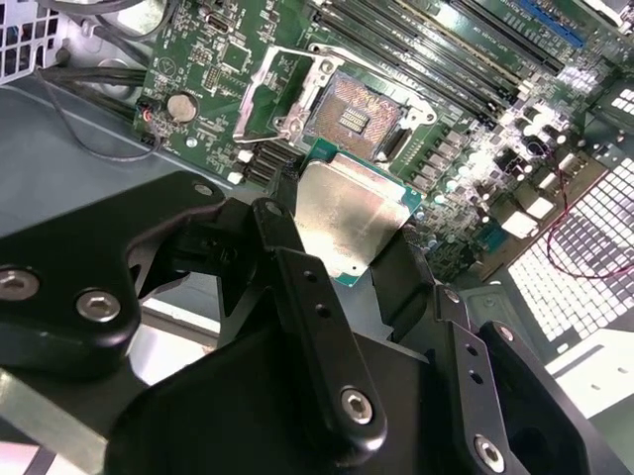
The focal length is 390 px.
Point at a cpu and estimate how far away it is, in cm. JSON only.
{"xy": [352, 212], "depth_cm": 14.7}
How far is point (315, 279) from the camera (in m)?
0.09
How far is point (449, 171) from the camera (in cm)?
30.7
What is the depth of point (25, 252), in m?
0.06
